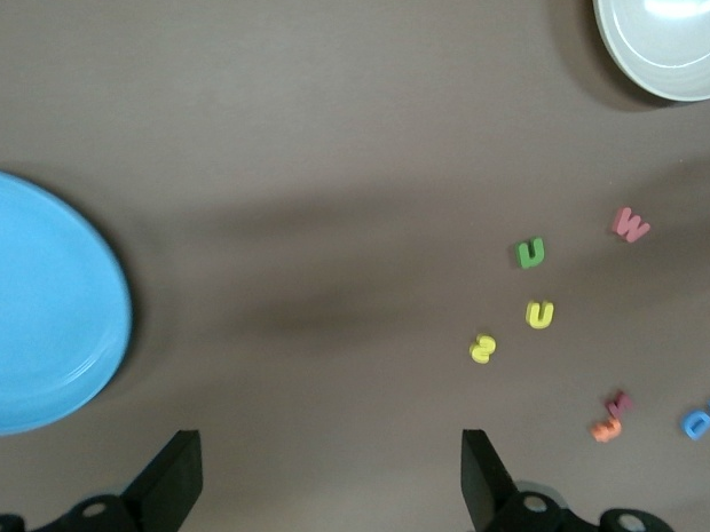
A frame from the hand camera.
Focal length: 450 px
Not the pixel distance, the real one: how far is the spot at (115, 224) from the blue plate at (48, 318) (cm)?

I get 9 cm.

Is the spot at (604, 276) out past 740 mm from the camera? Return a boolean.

False

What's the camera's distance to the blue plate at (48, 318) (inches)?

Somewhere near 13 in.

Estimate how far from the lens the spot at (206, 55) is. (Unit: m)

0.31 m.

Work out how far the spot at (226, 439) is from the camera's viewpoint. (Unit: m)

About 0.40 m.

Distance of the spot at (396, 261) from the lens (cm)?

Maybe 38 cm.

